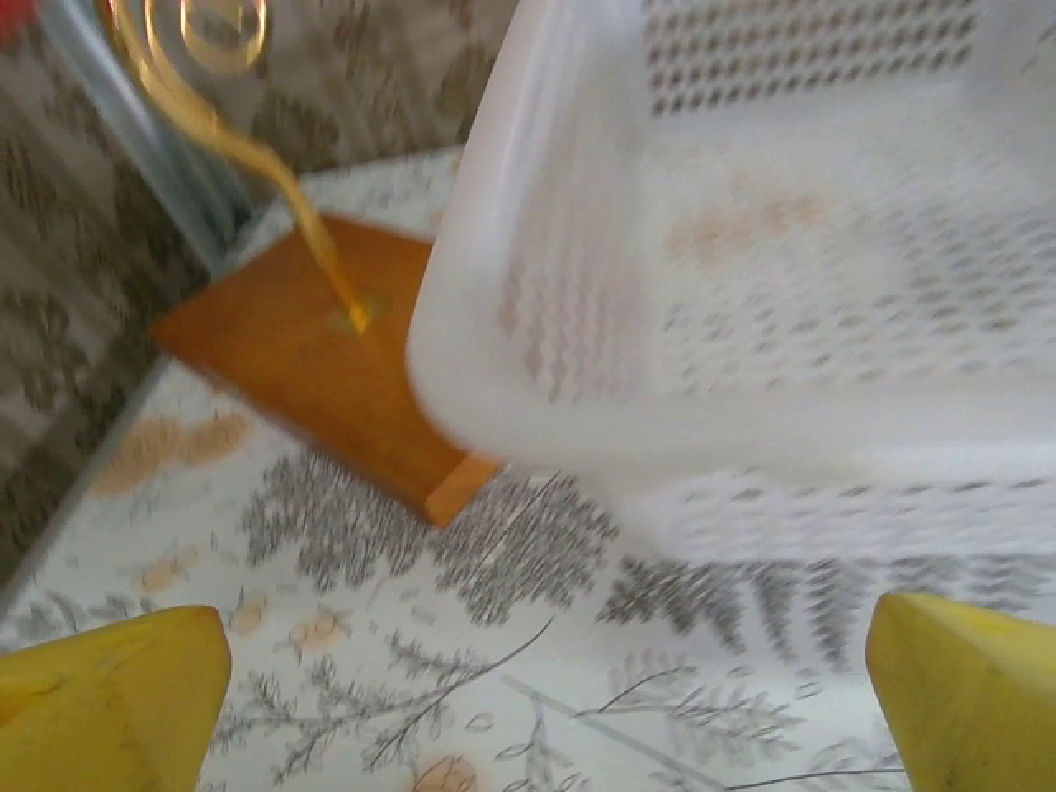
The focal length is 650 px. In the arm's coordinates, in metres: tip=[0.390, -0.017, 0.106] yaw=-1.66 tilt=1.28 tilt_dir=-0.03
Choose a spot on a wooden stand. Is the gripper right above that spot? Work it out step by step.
Wooden stand: at (269, 334)
Going straight down, the gripper lands: below the picture
Gap right in the picture ≈ -0.140 m
Gap up in the picture ≈ 0.191 m
Picture right, in the arm's axes = (cos(yaw), sin(yaw)) = (cos(-1.66), sin(-1.66)) = (-0.089, -0.996)
Picture up, in the arm's axes = (-sin(yaw), cos(yaw)) = (0.996, -0.089)
Move = gap right × picture right + gap up × picture up = -0.140 × (-0.089, -0.996) + 0.191 × (0.996, -0.089) = (0.203, 0.122) m
Goal = tip + move = (0.390, -0.017) + (0.203, 0.122) = (0.593, 0.105) m
Distance to move = √(0.203² + 0.122²) = 0.237 m
Lined up (within 0.02 m)? 0.237 ≥ 0.02, so no
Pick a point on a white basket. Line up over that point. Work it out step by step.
White basket: at (749, 230)
Going straight down, the gripper lands: below the picture
Gap right in the picture ≈ 0.084 m
Gap up in the picture ≈ 0.224 m
Picture right, in the arm's axes = (cos(yaw), sin(yaw)) = (cos(-1.66), sin(-1.66)) = (-0.089, -0.996)
Picture up, in the arm's axes = (-sin(yaw), cos(yaw)) = (0.996, -0.089)
Move = gap right × picture right + gap up × picture up = 0.084 × (-0.089, -0.996) + 0.224 × (0.996, -0.089) = (0.216, -0.104) m
Goal = tip + move = (0.390, -0.017) + (0.216, -0.104) = (0.606, -0.121) m
Distance to move = √(0.216² + (-0.104)²) = 0.240 m
Lined up before the move (within 0.02 m)? 0.240 ≥ 0.02, so no
